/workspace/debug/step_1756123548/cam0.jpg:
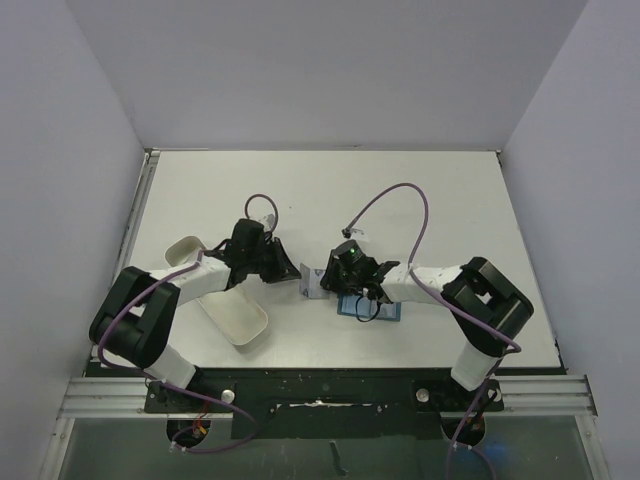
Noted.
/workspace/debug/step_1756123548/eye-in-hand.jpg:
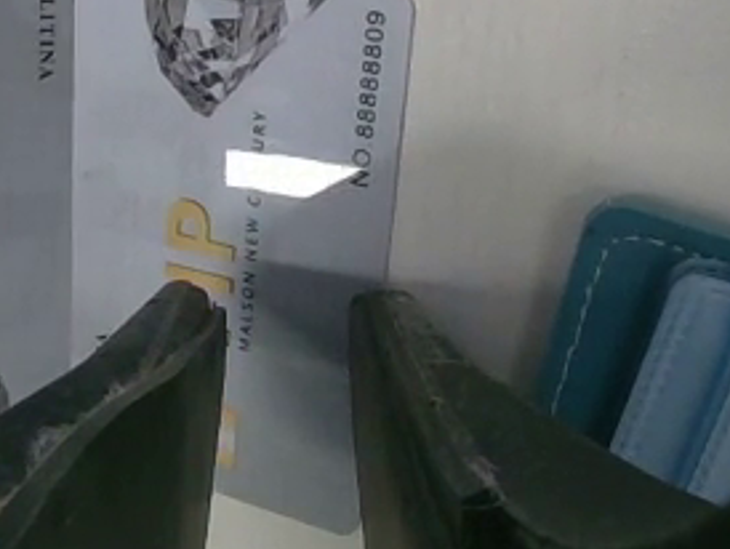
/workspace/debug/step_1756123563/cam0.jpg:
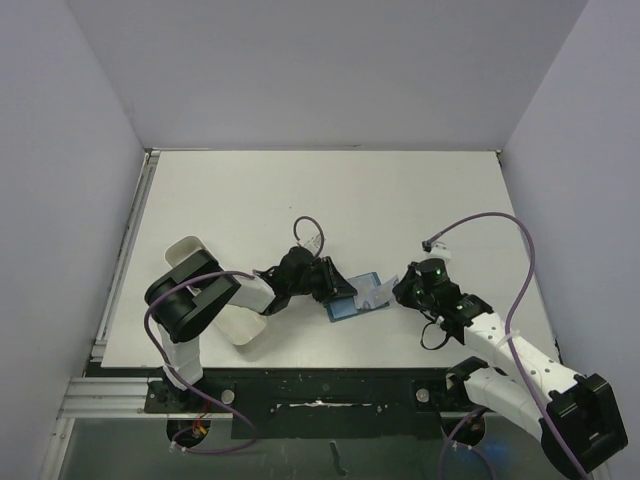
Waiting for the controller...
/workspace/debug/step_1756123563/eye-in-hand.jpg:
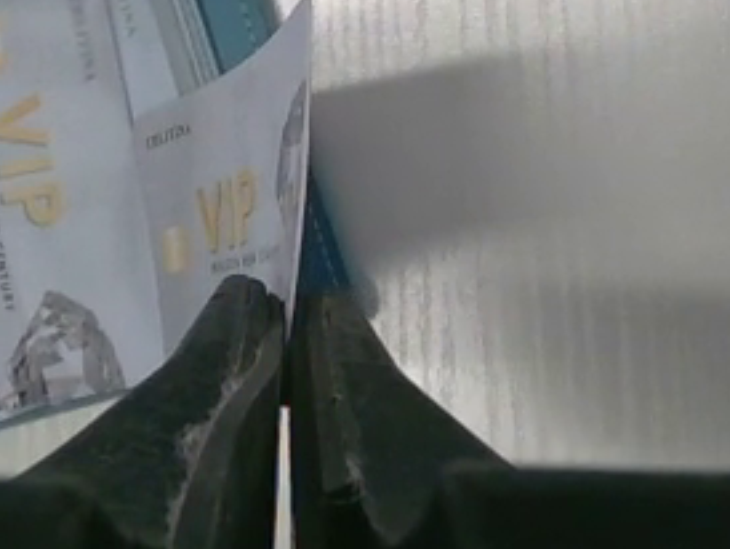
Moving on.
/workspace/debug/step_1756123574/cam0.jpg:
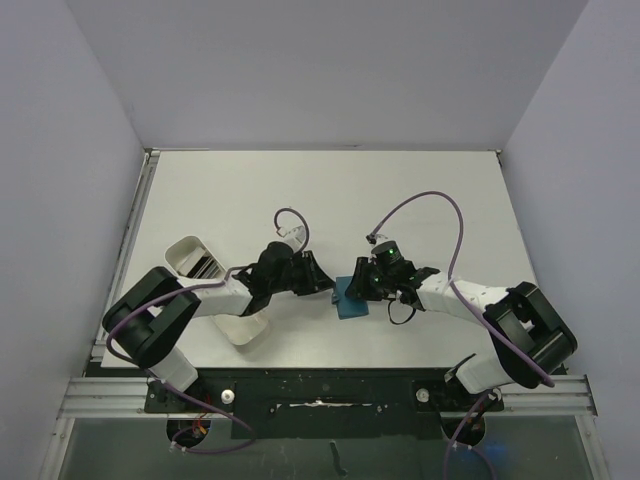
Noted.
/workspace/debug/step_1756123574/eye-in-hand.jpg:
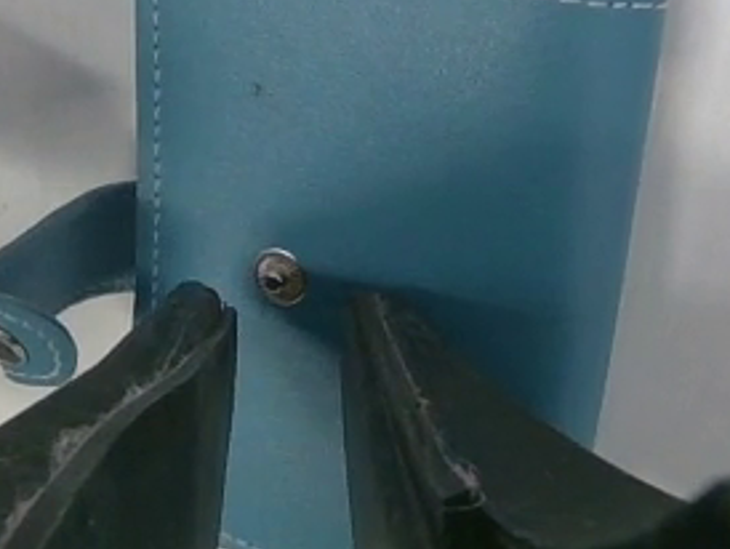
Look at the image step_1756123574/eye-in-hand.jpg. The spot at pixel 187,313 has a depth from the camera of 4.9 inches.
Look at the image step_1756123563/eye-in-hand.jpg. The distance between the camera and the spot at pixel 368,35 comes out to 7.9 inches.
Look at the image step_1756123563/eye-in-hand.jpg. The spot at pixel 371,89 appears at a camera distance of 8.0 inches.
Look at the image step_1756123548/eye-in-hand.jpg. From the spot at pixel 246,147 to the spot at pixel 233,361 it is 1.4 inches.
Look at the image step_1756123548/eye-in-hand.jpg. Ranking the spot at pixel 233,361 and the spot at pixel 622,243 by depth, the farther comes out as the spot at pixel 233,361.
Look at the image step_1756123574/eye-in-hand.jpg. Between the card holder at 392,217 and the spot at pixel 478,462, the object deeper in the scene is the card holder at 392,217.
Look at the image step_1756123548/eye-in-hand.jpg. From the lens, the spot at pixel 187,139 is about 6.2 inches away.
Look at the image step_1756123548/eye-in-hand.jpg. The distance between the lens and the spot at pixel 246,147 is 6.0 inches.
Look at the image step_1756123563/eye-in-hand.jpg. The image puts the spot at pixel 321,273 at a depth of 8.2 inches.
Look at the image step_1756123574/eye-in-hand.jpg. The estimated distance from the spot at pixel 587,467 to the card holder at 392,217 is 2.8 inches.
